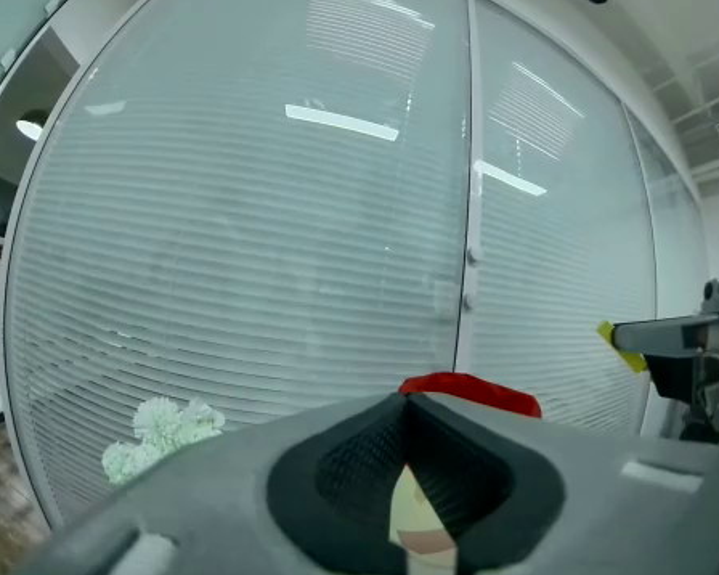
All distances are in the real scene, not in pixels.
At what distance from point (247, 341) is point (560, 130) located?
1.042m

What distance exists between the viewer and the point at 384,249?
0.440 meters

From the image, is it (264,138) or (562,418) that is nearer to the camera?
(264,138)

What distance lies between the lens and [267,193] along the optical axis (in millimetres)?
414

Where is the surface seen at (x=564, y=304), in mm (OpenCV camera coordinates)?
(530, 50, 492)

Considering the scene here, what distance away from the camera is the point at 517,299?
46.9 centimetres

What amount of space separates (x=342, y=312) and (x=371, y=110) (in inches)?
16.70

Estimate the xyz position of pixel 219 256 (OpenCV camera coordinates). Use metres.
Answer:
(-0.241, -0.051, 0.398)

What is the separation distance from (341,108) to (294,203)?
232mm

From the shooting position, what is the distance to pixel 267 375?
1.316 feet

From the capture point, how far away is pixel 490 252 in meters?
0.464

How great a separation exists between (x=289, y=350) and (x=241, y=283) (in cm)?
13.8

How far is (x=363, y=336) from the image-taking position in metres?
0.427

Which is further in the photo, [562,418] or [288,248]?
[562,418]

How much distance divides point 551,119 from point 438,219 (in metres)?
0.612

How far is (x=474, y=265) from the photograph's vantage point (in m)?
0.442

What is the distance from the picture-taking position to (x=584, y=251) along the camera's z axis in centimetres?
51.6

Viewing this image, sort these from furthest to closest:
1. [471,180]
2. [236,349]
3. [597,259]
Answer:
[597,259] → [471,180] → [236,349]

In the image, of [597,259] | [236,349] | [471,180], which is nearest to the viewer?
[236,349]

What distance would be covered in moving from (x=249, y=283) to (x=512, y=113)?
0.783 metres

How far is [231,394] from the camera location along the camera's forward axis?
15.37 inches

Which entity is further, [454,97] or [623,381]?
[623,381]

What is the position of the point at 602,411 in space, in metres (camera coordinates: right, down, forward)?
(0.792, 0.444, 0.512)
